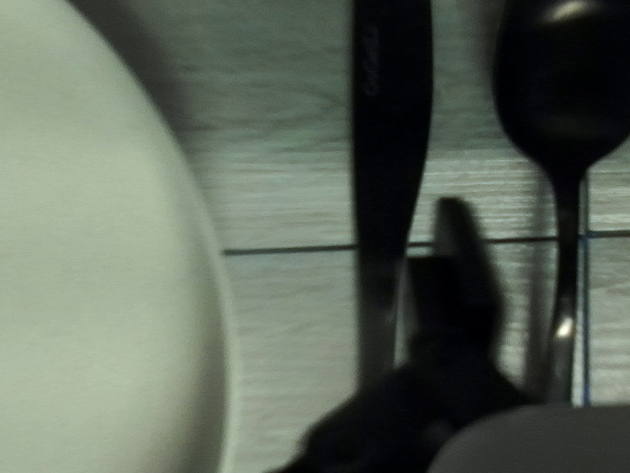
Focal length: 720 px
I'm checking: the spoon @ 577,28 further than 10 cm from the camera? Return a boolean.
true
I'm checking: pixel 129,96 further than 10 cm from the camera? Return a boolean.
true
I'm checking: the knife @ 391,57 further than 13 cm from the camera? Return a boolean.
true
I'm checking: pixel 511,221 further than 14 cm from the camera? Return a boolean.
true
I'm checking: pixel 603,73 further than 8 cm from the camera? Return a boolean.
true
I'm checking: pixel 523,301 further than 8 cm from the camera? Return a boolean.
true
